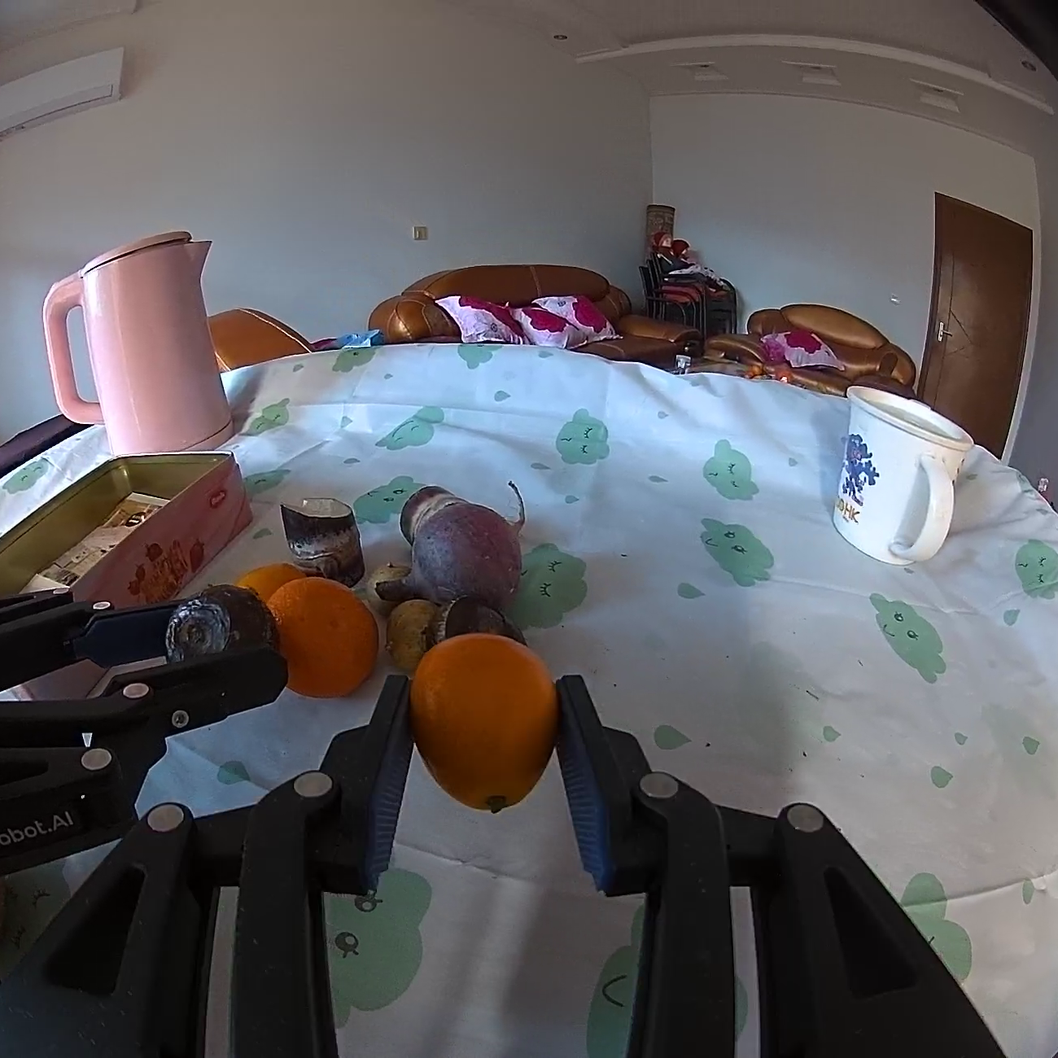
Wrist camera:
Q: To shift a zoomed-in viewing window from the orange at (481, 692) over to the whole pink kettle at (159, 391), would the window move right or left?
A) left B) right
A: A)
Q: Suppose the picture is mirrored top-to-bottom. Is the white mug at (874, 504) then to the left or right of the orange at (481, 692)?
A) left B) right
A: B)
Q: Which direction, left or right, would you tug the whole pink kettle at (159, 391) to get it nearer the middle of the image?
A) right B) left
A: A)
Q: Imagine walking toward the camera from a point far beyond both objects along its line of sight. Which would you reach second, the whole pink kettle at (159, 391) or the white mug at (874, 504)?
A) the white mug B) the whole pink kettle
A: A)
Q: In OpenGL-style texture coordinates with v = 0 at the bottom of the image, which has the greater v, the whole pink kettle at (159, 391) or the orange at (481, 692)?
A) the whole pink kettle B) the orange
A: A)
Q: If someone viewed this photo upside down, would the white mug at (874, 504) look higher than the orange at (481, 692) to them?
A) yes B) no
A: B)
